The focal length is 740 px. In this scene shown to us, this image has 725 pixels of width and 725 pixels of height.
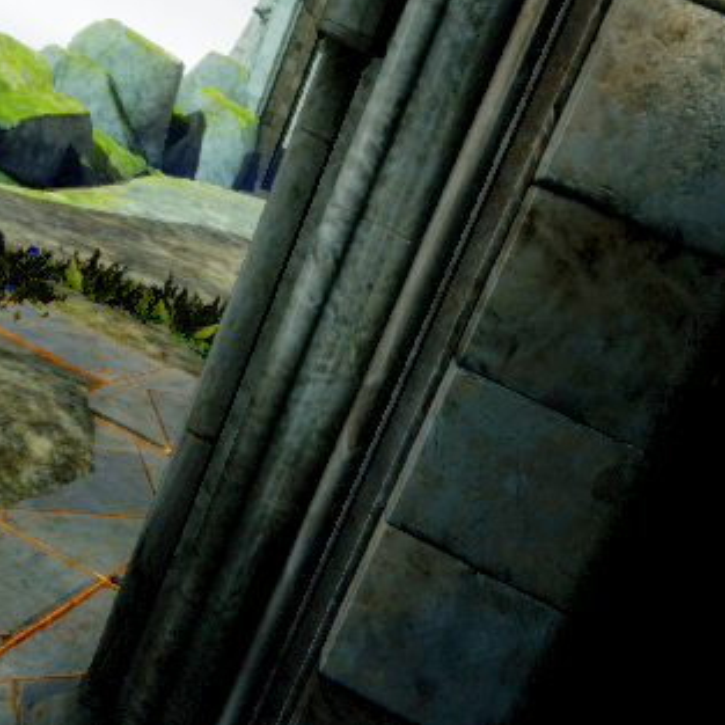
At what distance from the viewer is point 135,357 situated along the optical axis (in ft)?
17.0

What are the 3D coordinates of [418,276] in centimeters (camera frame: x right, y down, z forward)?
(11, -16, 136)

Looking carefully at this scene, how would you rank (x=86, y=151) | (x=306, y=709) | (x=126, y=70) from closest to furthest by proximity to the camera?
(x=306, y=709) → (x=86, y=151) → (x=126, y=70)

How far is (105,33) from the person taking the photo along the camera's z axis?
55.8ft

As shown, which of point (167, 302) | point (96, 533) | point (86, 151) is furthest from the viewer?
point (86, 151)

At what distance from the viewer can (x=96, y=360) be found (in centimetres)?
489

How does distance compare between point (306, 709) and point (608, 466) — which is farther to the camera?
point (306, 709)

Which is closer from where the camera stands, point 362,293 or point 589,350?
point 589,350

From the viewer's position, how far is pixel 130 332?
5.70 metres

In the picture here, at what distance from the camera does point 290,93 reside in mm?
22198

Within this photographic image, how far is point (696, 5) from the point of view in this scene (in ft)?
3.37

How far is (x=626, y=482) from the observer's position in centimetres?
116

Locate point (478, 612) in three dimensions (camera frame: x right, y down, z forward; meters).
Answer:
(0.21, 0.43, 1.26)

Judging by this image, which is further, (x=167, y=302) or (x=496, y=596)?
(x=167, y=302)

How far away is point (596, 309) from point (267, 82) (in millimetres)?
21394

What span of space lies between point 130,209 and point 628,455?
12.0 meters

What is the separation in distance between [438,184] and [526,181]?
26cm

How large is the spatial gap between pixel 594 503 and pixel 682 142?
1.92 feet

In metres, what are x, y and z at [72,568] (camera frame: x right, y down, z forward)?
(-1.06, 0.77, 2.98)

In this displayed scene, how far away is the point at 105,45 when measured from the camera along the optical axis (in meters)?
16.9

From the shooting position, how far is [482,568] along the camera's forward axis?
1250 millimetres

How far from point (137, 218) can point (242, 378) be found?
34.5 ft

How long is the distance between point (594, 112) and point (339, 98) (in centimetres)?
72
